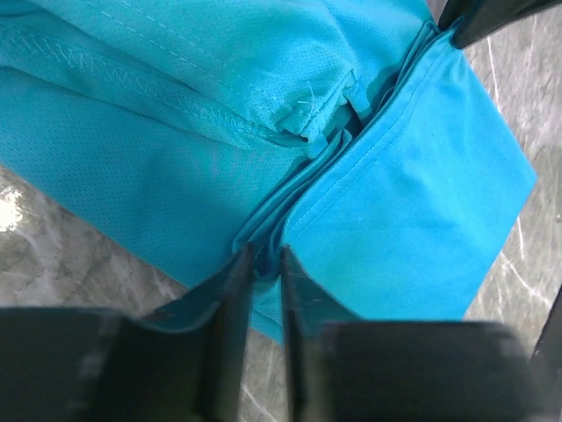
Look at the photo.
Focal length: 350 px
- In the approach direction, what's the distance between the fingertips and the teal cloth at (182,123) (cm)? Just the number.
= 3.4
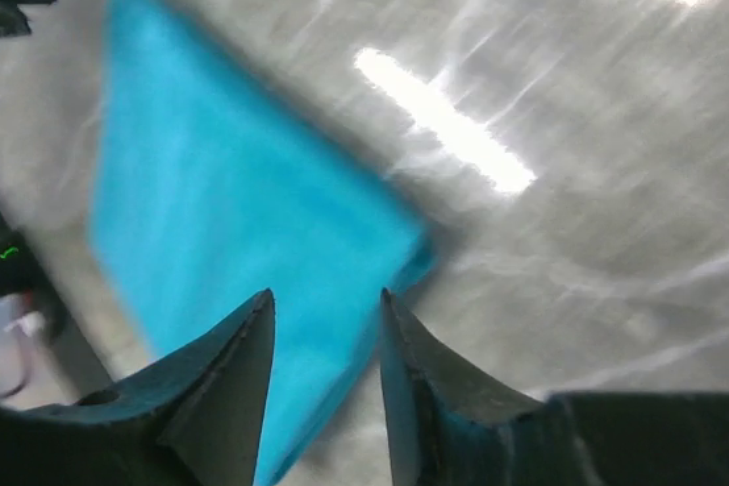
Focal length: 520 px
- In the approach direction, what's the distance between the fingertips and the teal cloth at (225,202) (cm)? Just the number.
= 10.1
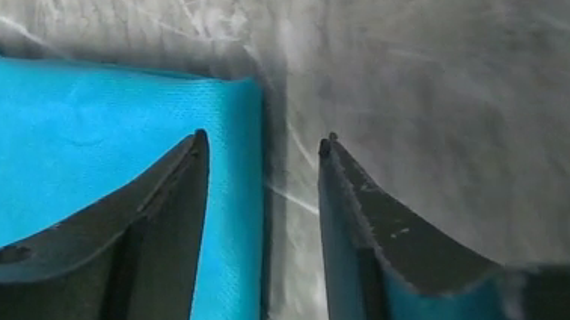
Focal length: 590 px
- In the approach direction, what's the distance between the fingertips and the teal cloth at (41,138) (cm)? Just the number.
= 4.8
